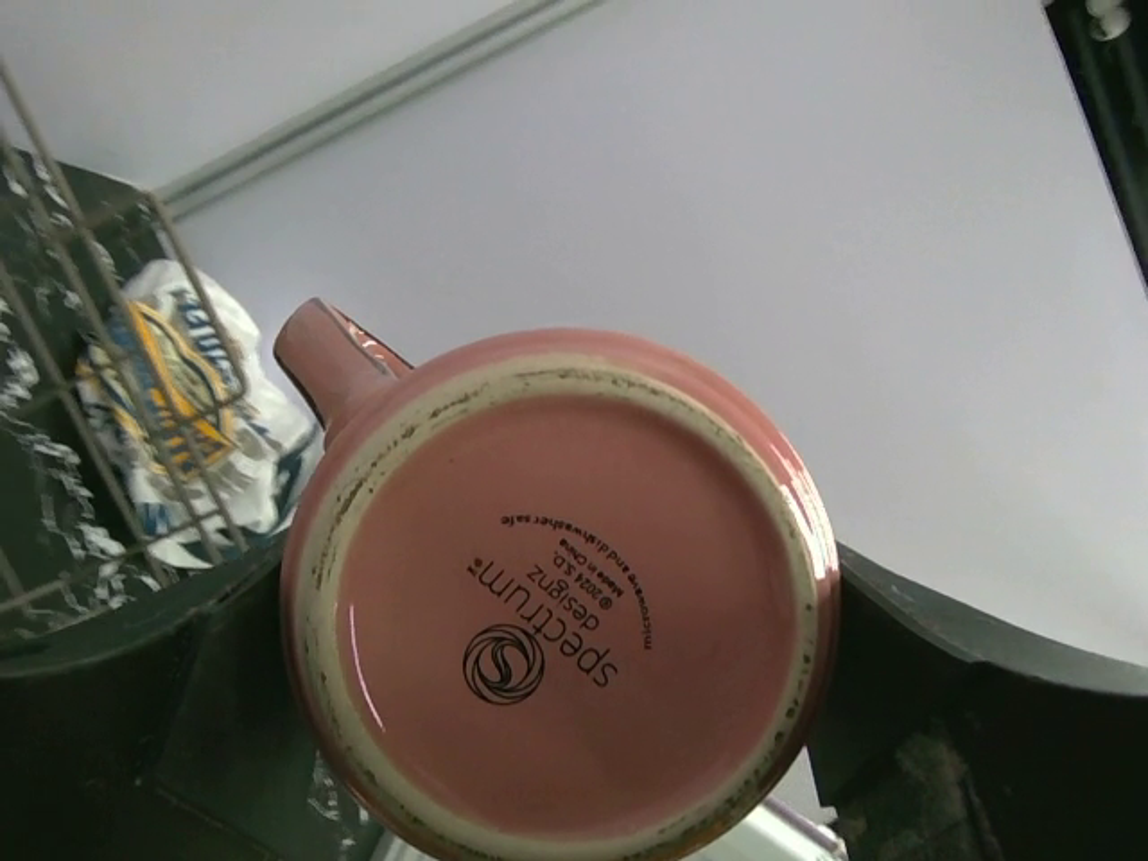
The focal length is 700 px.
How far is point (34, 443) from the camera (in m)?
0.507
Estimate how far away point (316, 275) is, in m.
0.813
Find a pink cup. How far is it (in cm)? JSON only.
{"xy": [560, 564], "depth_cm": 9.9}
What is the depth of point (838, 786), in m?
0.104
